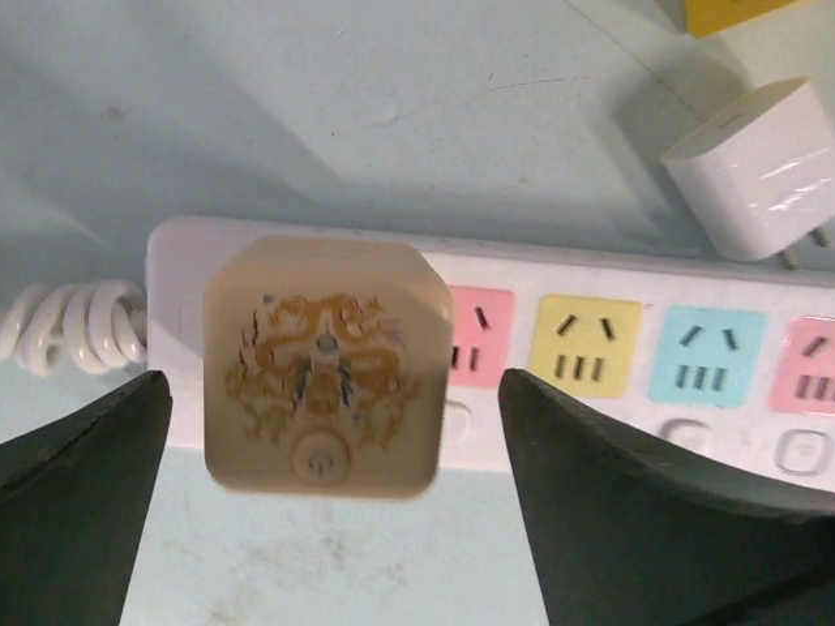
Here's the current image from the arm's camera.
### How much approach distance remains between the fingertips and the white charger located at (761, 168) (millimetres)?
~63 millimetres

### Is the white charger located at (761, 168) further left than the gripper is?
nope

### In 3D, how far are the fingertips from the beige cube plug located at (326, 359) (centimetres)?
~2.6 centimetres

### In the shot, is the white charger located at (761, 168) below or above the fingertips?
above

